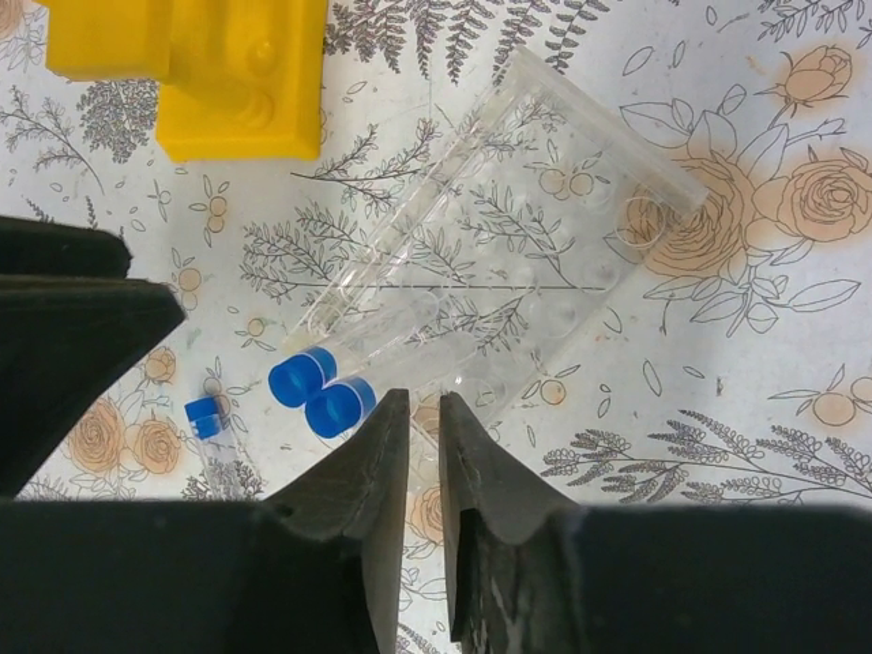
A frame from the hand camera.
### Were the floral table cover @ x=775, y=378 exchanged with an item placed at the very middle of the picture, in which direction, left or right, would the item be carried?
Right.

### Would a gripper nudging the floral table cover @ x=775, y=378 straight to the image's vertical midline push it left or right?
Left.

